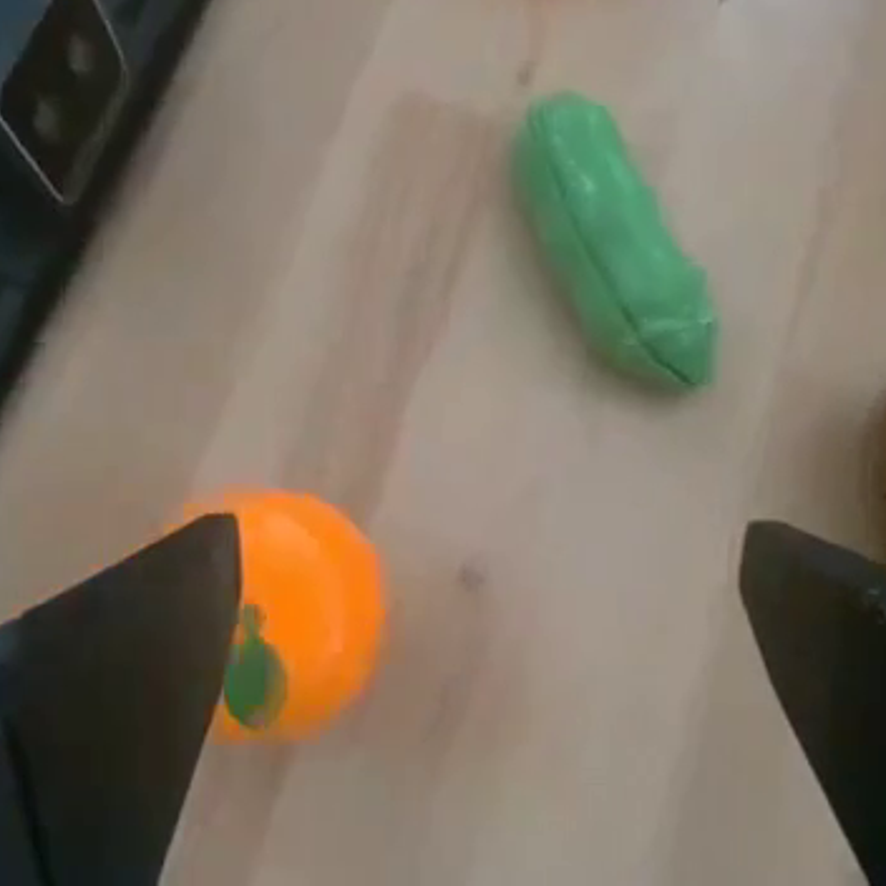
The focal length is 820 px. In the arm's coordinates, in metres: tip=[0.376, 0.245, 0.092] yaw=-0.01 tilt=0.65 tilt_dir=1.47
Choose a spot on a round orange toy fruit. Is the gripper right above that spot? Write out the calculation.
Round orange toy fruit: at (310, 622)
Going straight down, the gripper lands at: (436, 616)
Offset right in the image ≈ -0.029 m
Offset up in the image ≈ -0.004 m
Image right, in the arm's axes = (cos(yaw), sin(yaw)) = (cos(-0.01), sin(-0.01)) = (1.000, -0.010)
Image up, in the arm's axes = (-sin(yaw), cos(yaw)) = (0.010, 1.000)
Move = offset right * image right + offset up * image up = -0.029 * (1.000, -0.010) + (-0.004) * (0.010, 1.000) = (-0.029, -0.004) m
Target = tip + move = (0.376, 0.245) + (-0.029, -0.004) = (0.347, 0.241) m
Distance to move = sqrt((-0.029)^2 + (-0.004)^2) = 0.029 m
Lined up (within 0.02 m)? 0.029 >= 0.02, so no
